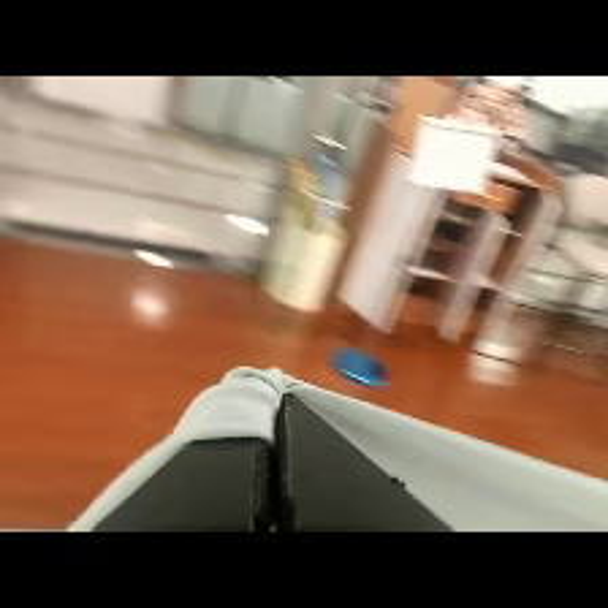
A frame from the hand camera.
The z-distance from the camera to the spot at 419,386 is 1.35 meters.
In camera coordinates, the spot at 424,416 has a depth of 1.26 meters.
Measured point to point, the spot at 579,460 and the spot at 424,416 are 0.32 meters apart.
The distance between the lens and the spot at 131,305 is 1.30 meters.
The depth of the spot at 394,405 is 1.26 meters.
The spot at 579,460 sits 1.28 meters from the camera.
